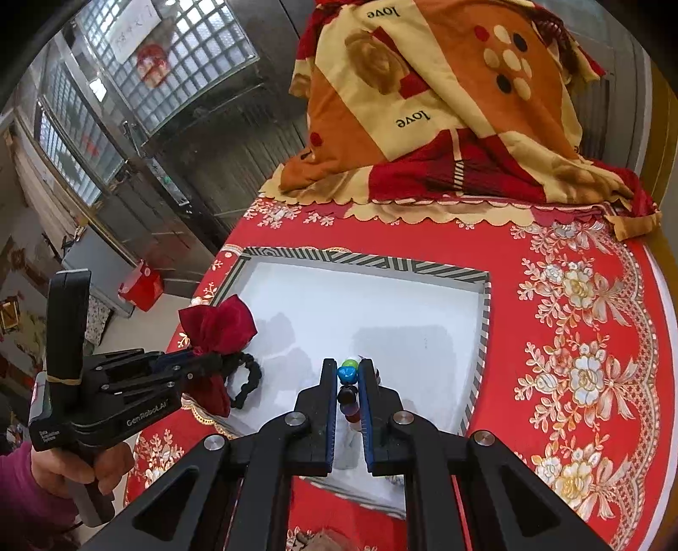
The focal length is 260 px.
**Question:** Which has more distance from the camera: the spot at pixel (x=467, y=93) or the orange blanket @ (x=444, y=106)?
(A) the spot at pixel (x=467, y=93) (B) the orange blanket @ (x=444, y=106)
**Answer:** B

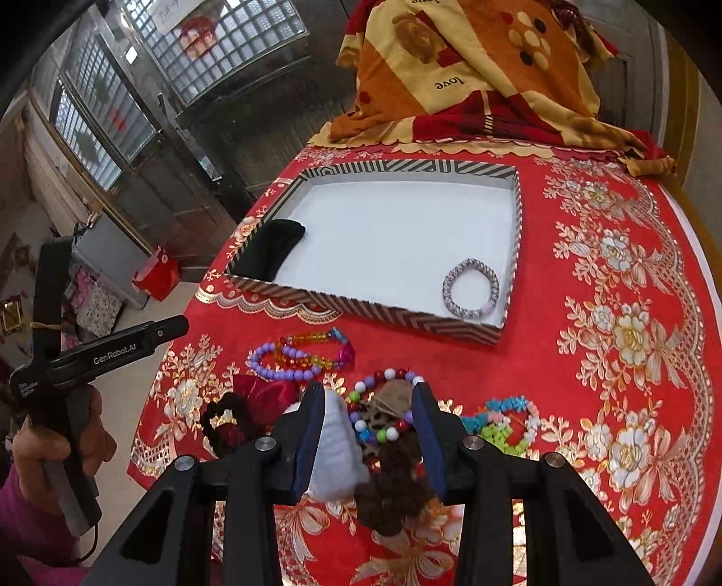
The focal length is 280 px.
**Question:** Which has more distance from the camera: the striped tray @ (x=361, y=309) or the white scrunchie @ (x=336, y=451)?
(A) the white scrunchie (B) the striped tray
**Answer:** B

